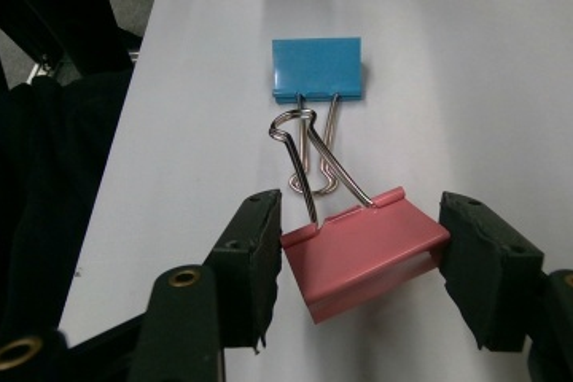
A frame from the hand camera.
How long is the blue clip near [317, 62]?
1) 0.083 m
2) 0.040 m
2
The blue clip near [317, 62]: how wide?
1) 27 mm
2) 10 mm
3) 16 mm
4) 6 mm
1
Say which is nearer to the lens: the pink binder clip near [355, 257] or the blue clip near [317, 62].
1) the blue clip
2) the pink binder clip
2
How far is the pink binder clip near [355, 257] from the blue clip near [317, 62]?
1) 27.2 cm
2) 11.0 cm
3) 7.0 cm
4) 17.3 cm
2
